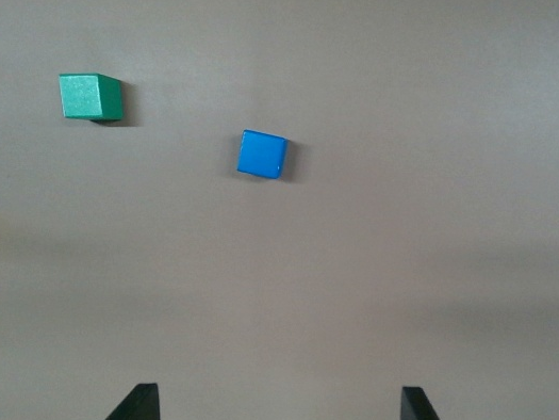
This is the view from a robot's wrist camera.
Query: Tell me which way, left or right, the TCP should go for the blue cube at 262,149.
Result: Left, as far as I can tell.
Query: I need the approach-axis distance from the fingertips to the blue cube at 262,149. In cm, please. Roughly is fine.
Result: The blue cube at 262,149 is 34 cm ahead.
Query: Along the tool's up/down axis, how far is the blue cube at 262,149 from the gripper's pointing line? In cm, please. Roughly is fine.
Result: Should be 14 cm up.
